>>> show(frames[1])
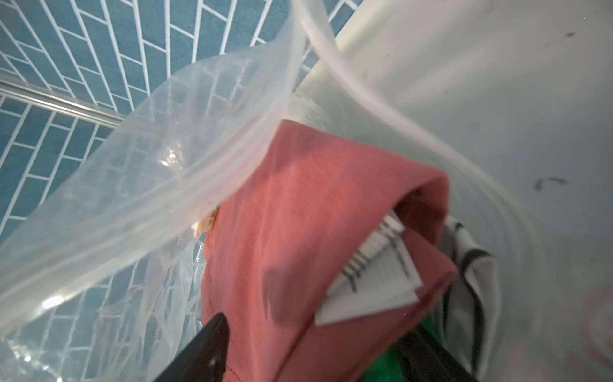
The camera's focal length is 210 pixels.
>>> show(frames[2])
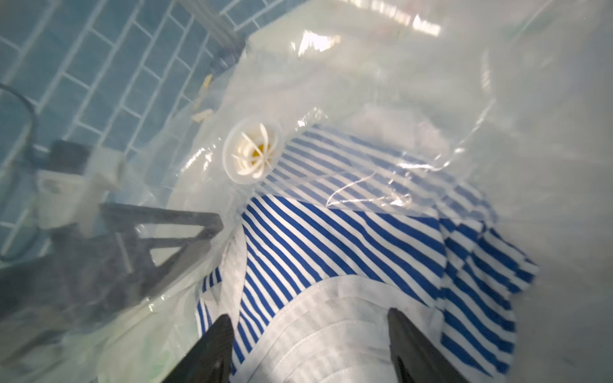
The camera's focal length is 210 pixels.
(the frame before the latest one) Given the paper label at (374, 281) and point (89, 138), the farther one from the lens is point (89, 138).
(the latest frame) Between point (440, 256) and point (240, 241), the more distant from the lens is point (240, 241).
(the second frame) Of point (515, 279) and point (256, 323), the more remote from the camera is point (256, 323).
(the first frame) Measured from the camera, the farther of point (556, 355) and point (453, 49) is point (453, 49).
